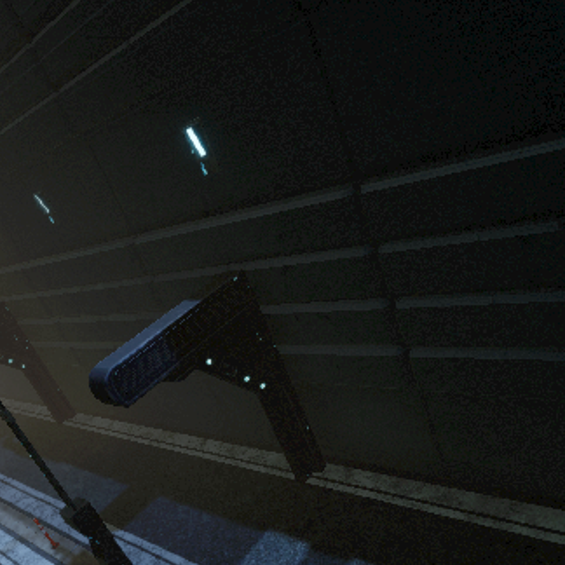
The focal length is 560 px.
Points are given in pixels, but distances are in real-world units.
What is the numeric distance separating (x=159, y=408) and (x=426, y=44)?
1249cm

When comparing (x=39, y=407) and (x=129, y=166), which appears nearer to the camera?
(x=129, y=166)

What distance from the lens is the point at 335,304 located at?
9.96m

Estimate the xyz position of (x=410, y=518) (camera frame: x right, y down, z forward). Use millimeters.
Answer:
(2396, 4414, 9943)

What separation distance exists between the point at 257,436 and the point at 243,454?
0.59 m

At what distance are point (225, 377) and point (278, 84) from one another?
5.04 m

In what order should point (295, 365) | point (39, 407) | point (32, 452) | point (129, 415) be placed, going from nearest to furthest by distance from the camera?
point (32, 452), point (295, 365), point (129, 415), point (39, 407)

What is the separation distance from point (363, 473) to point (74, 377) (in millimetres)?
12033

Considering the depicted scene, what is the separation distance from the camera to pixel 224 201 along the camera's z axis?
34.8ft

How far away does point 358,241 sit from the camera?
29.5 feet

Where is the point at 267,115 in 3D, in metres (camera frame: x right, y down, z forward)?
(-0.26, -2.46, 9.17)

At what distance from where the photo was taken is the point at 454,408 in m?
9.62

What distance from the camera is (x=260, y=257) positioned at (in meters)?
10.5

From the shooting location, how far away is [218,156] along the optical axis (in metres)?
10.2

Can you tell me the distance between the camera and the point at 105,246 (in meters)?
13.5

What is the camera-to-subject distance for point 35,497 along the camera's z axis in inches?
615

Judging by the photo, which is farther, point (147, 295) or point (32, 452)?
point (147, 295)

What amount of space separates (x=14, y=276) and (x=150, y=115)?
9.37 meters

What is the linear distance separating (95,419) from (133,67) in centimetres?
1327

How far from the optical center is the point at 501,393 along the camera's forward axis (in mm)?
8646

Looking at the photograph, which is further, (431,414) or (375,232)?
(431,414)

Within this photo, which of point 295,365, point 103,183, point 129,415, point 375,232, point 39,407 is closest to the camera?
point 375,232

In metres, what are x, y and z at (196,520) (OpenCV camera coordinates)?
(-1.99, 5.49, 12.03)
